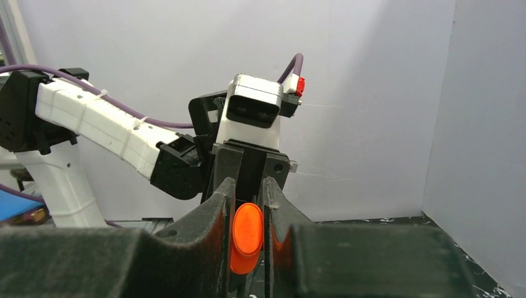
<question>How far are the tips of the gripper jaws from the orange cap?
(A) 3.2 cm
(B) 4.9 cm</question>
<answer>(A) 3.2 cm</answer>
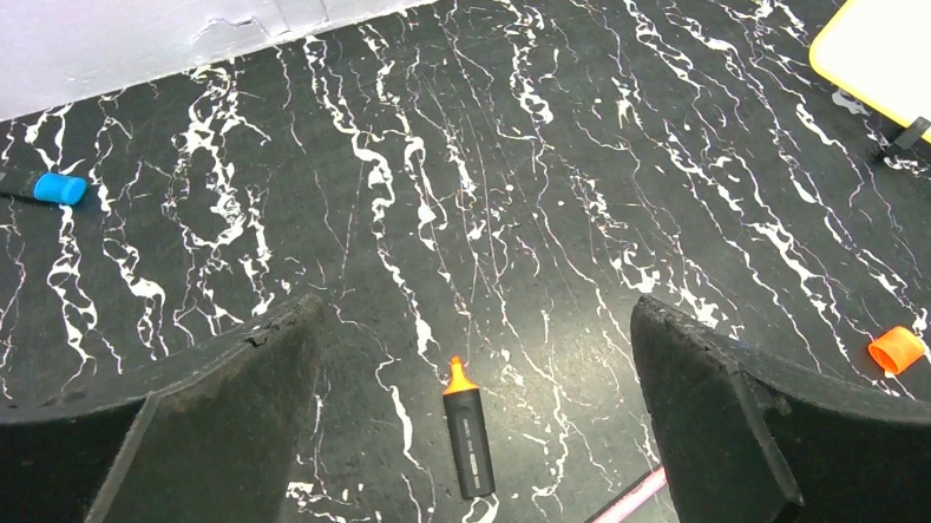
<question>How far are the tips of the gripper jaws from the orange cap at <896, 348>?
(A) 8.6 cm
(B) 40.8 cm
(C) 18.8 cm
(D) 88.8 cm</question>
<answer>(B) 40.8 cm</answer>
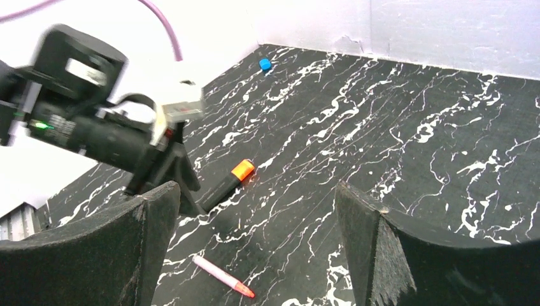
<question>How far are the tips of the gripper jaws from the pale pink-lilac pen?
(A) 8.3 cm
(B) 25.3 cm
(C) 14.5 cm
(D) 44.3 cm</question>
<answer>(B) 25.3 cm</answer>
